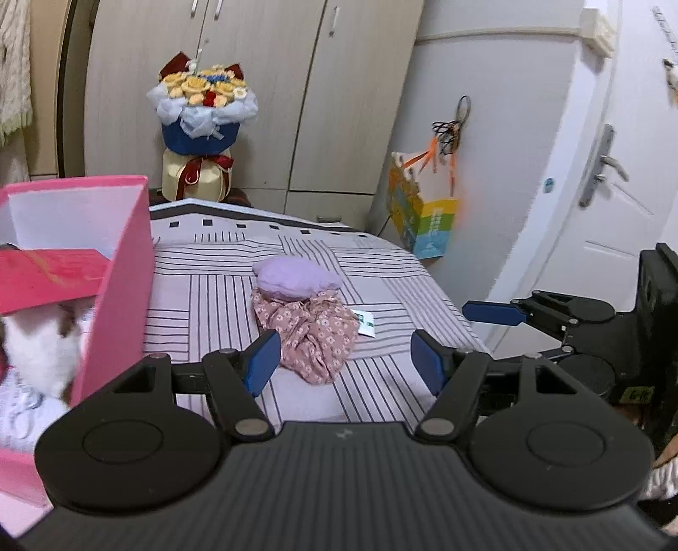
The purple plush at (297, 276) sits 30 cm from the camera.
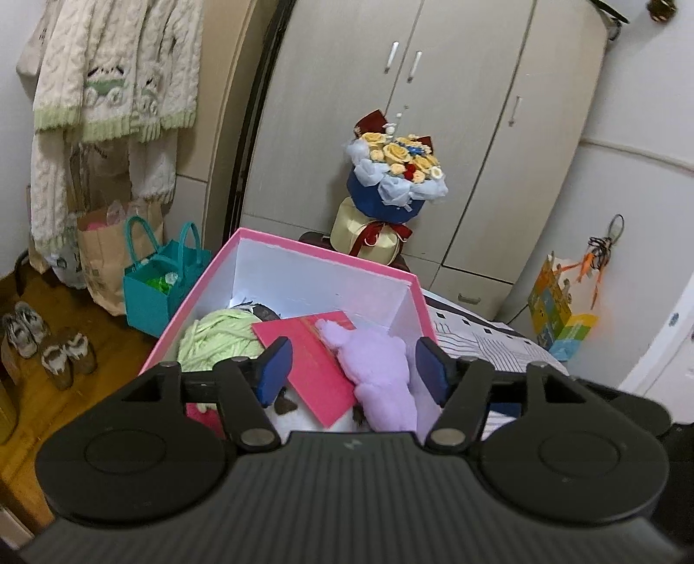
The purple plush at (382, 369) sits 26 cm from the camera.
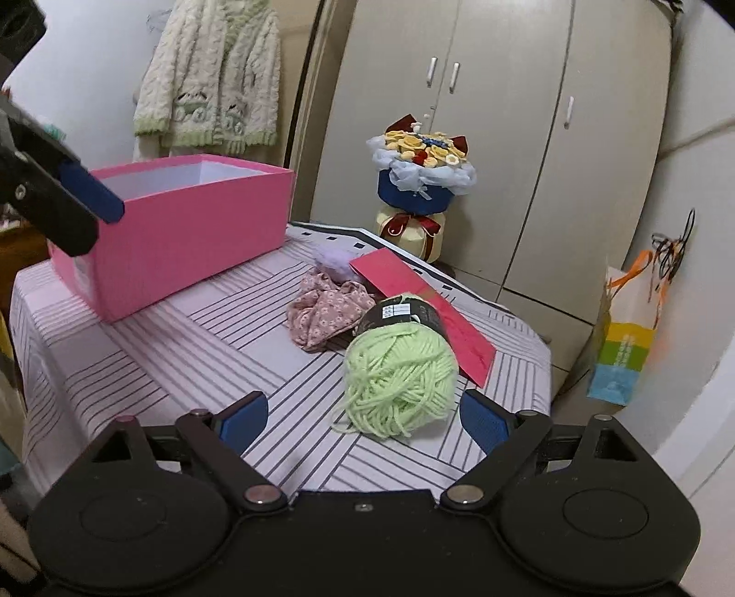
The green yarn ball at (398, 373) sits 20 cm from the camera.
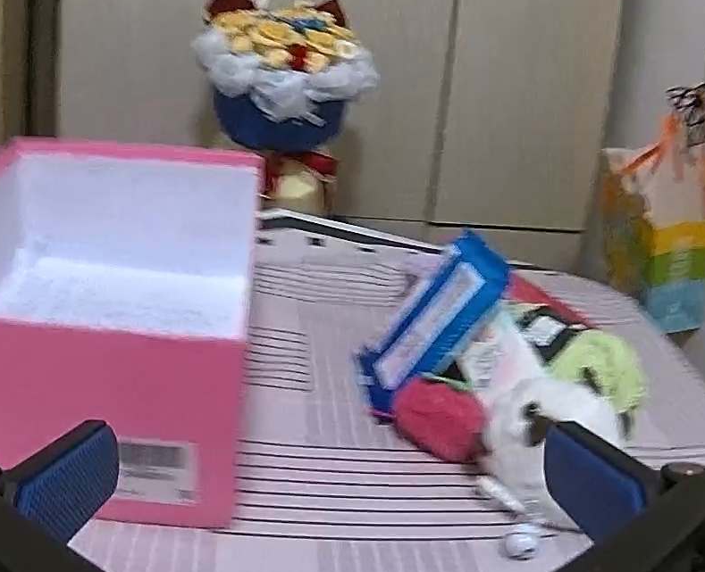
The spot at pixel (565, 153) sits 126 cm from the camera.
